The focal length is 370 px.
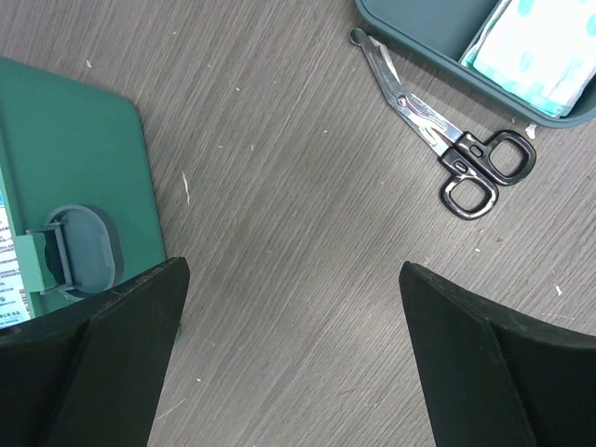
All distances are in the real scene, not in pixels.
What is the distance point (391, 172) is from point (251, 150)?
10.0cm

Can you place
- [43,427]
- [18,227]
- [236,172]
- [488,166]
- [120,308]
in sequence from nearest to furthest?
1. [43,427]
2. [120,308]
3. [18,227]
4. [488,166]
5. [236,172]

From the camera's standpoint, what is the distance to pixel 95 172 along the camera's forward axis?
21.7 cm

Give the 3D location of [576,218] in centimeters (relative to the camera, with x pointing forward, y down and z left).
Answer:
(23.0, -0.4, -17.8)

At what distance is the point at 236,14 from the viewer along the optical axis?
253 millimetres

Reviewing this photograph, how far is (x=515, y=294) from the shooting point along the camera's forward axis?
24.4cm

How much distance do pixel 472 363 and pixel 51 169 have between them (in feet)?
0.675

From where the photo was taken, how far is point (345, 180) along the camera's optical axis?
0.255m

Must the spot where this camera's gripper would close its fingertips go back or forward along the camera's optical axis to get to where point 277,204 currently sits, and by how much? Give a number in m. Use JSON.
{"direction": "forward", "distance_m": 0.118}

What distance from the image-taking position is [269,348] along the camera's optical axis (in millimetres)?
285

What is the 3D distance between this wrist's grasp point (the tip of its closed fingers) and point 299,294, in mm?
130

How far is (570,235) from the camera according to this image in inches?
9.15

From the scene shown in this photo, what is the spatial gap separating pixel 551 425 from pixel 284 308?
0.222m

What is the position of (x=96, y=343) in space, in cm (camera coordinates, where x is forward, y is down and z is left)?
(8.2, 2.7, 4.6)

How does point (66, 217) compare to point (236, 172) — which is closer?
point (66, 217)

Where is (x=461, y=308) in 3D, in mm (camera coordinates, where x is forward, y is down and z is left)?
(94, 22, -42)

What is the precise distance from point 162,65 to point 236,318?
199 millimetres

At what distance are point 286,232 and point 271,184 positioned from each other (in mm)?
36

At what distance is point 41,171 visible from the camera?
18.0 cm

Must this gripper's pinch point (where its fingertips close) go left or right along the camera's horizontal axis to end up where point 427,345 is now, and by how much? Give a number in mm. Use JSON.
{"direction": "right", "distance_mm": 44}

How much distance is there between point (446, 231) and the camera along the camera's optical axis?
24.7 centimetres

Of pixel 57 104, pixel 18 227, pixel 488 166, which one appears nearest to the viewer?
pixel 18 227

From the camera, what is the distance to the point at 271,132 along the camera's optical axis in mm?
260

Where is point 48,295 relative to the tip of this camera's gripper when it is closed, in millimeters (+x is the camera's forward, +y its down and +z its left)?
(26, 17, 119)

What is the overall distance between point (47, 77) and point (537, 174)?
0.974ft

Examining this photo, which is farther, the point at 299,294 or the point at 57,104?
the point at 299,294

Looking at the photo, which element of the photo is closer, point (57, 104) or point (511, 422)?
point (511, 422)
